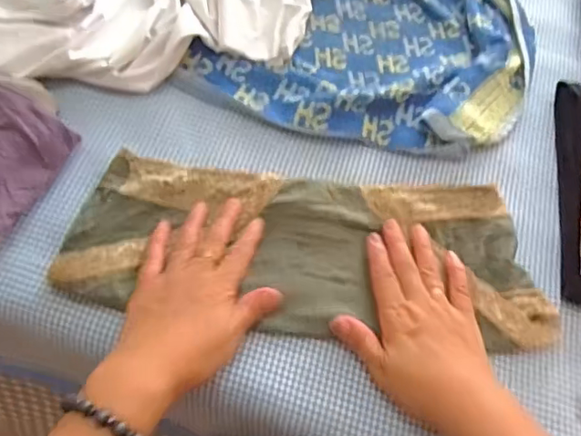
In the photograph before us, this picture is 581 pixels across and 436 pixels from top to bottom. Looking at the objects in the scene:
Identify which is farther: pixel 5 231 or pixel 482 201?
pixel 482 201

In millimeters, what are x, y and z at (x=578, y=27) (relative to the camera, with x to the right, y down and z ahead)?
(333, -220, 650)

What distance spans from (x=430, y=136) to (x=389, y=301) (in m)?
0.182

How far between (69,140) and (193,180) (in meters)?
0.112

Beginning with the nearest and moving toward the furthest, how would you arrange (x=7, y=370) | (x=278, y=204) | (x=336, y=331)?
1. (x=336, y=331)
2. (x=278, y=204)
3. (x=7, y=370)

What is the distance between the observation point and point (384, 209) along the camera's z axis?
0.498 metres

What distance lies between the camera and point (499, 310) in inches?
18.07

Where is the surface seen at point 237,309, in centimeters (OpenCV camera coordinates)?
(-4.0, 7.0, 42.7)

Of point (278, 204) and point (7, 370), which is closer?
point (278, 204)

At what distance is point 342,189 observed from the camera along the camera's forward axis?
0.497 m

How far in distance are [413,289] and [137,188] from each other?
0.242 meters

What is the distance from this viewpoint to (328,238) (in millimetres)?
480

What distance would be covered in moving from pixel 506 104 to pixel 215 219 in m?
0.319

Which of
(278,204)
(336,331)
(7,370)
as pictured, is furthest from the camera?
(7,370)

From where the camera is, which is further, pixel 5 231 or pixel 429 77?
pixel 429 77

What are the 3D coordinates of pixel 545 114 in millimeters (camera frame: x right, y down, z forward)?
(264, -107, 581)

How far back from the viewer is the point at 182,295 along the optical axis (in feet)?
1.357

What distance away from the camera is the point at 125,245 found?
0.452 m

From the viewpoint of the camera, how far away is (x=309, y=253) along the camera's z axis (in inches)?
18.67

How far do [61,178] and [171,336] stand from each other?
0.183 metres

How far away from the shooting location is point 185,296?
414 millimetres

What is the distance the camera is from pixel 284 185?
1.615 ft

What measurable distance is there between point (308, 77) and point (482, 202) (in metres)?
0.211
